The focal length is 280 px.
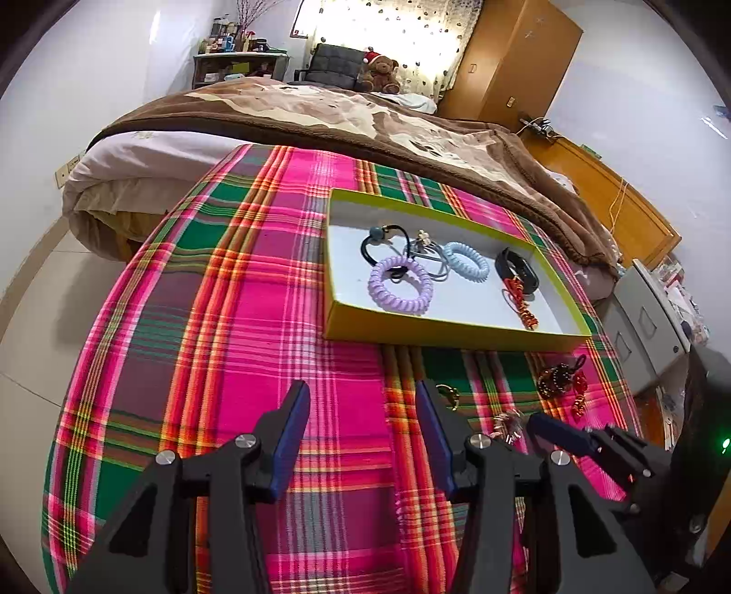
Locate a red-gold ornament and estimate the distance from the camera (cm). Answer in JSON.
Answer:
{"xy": [521, 304], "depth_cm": 25.9}

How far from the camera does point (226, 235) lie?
0.21 metres

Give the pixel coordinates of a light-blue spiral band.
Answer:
(466, 262)

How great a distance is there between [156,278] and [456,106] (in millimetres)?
2536

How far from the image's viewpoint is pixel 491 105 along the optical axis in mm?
1445

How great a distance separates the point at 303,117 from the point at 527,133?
180.3 centimetres

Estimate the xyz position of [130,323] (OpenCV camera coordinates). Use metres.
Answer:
(-0.150, 0.006, 0.138)

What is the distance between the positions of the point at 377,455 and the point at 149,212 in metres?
0.62

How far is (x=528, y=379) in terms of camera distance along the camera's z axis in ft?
0.69

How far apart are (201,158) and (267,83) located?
1206 mm

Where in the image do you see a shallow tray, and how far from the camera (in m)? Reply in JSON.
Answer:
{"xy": [439, 327], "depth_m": 0.176}

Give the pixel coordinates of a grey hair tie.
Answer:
(430, 256)

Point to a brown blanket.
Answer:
(366, 114)

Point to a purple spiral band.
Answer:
[401,284]

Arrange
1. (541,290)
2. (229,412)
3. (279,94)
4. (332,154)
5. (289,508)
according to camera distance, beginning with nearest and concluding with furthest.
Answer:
(289,508) → (229,412) → (541,290) → (332,154) → (279,94)

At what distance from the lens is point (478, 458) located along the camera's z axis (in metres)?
0.07

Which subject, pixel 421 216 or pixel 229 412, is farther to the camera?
pixel 421 216

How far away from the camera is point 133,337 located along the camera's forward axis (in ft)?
0.44

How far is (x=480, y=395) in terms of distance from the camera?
18.7 cm

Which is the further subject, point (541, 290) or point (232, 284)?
point (541, 290)

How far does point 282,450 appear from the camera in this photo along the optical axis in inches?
3.01

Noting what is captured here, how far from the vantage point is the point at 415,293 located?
22.8 centimetres

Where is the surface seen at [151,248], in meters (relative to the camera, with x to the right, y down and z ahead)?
(-0.171, -0.054, 0.178)
